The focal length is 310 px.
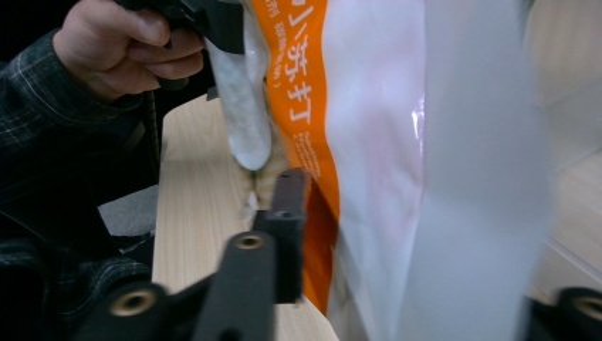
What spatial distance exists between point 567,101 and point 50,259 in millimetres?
477

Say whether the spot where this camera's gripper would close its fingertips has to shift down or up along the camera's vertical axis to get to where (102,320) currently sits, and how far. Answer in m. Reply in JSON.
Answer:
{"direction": "down", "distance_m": 0.022}

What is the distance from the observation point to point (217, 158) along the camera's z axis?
1.091 ft

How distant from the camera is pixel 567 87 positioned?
8.73 inches

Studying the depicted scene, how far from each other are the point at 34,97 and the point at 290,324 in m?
0.273

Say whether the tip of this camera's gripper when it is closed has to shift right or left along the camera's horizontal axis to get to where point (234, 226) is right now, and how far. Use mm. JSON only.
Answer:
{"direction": "left", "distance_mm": 61}

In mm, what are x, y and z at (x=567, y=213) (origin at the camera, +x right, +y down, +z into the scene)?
(151, 25, 173)

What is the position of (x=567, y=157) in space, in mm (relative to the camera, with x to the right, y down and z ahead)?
(172, -9, 198)

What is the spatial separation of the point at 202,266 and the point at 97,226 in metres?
0.313

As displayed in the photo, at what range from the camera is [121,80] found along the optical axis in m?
0.240

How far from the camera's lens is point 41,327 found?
266mm

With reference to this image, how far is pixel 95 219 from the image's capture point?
44.4 centimetres

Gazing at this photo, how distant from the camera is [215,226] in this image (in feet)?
0.837

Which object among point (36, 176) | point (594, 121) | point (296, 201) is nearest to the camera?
point (296, 201)

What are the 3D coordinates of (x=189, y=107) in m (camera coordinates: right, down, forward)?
(-0.167, -0.095, 0.465)

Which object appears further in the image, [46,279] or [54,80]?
[46,279]

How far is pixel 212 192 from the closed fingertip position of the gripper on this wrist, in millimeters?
202

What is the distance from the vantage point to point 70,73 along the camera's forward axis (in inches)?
9.53

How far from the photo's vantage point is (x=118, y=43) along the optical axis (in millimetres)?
204

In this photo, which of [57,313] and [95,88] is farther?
[57,313]

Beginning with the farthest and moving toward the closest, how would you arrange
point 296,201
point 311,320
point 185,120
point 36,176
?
point 185,120, point 36,176, point 311,320, point 296,201

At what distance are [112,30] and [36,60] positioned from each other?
0.108 metres

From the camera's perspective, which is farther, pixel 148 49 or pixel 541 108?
pixel 541 108

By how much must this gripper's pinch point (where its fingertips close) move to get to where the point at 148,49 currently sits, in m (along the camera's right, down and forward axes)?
(-0.114, -0.090, 0.099)

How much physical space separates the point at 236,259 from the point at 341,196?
0.121ft

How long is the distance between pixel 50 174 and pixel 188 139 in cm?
14.8

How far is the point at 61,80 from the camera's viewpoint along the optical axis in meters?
0.244
